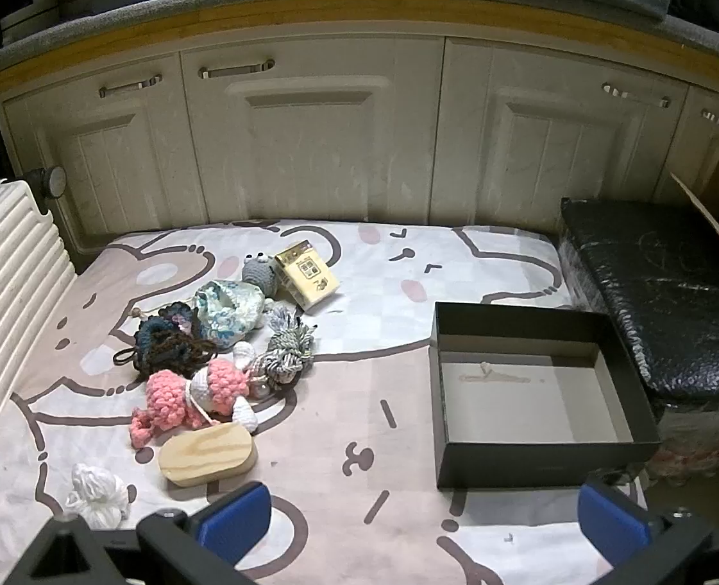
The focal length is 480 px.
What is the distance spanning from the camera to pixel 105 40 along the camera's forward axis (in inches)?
20.07

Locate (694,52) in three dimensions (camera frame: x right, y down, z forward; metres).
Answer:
(0.409, -0.337, 0.451)

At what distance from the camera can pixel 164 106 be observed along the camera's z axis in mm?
612

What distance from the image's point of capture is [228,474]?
392mm

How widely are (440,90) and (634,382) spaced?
1.401 ft

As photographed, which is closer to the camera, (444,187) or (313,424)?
(313,424)

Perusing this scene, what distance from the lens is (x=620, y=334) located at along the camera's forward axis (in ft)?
1.466

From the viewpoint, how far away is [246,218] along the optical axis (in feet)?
2.407

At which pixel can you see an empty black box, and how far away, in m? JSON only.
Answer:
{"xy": [536, 396], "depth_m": 0.461}

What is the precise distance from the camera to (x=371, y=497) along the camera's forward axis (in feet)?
1.237

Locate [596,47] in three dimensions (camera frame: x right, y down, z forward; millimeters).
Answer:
(281, -324, 496)

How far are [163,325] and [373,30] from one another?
0.418 m

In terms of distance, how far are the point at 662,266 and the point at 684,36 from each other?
311 millimetres

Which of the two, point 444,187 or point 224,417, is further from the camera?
point 444,187

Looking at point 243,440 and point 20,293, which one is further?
point 20,293

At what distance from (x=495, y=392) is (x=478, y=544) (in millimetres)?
171

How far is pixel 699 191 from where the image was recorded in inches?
24.09

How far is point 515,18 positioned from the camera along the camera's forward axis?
0.482 m
